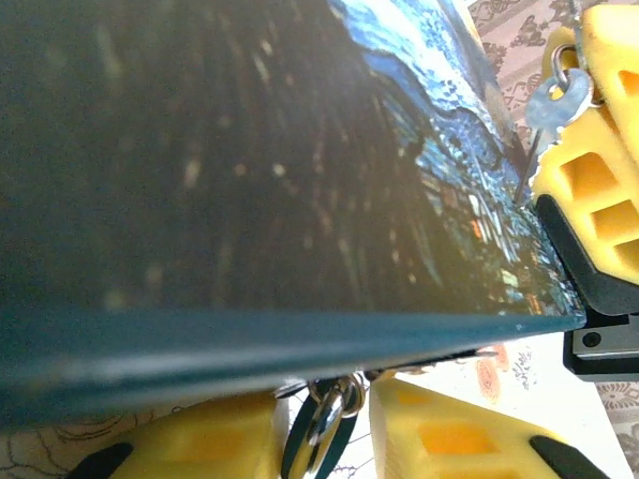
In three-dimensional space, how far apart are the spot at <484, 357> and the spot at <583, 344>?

11.7 cm

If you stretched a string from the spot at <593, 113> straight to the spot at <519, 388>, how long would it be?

24.2 cm

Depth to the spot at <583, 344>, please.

13.8 cm

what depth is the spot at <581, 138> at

9.3 cm

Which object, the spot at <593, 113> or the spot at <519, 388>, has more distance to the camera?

the spot at <519, 388>

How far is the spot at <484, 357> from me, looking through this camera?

24.9 cm

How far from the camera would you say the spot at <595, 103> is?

8.8 cm

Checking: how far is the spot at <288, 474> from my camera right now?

8.4 cm

